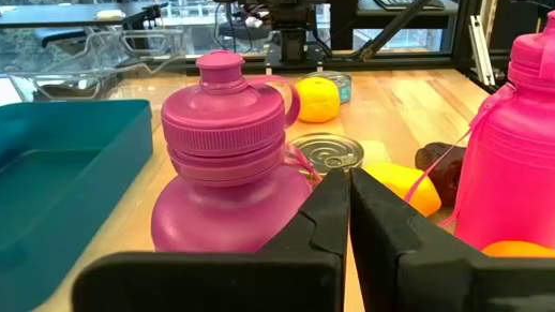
Prompt: gripper too close to the bottle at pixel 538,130. which way should it move sideways, left or right?
Response: left

Prompt: Which way along the image's horizontal axis does the bottle need to go to meet the yellow fruit at pixel 319,92? Reply with left or right.
Response: left

Prompt: Would you say the yellow fruit at pixel 319,92 is closer to the viewer than the bottle, or farther from the viewer?
Response: farther

